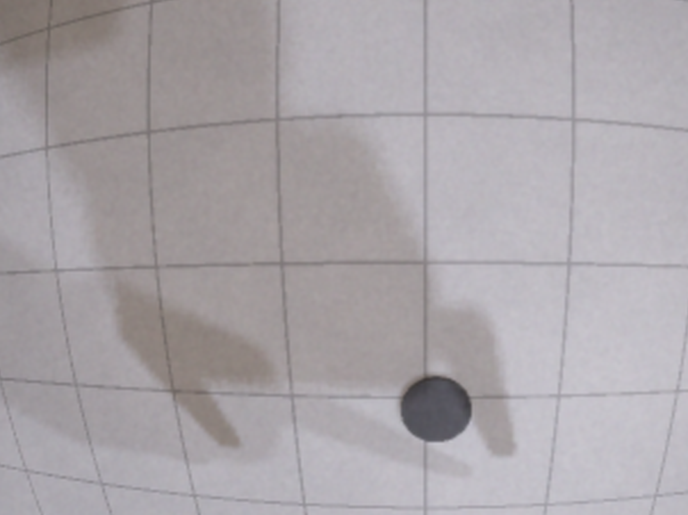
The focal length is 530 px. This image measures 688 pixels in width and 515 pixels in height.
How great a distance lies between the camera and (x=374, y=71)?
12.5 centimetres

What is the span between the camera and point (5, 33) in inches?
5.42

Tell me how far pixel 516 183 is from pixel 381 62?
0.044 m

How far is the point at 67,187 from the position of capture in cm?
14.2

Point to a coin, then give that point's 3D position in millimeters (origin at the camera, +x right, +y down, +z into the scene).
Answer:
(436,409), at (24, 40, 134)

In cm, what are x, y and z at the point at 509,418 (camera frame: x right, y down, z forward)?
(4.4, 4.3, 13.4)

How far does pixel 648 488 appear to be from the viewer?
0.431 feet

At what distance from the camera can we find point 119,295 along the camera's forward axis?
0.475 ft

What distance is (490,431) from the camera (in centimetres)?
13.5

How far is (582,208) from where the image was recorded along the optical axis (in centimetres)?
12.2

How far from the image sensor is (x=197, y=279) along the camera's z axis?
0.460 ft

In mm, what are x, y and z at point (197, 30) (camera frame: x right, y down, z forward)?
(-40, -60, 129)
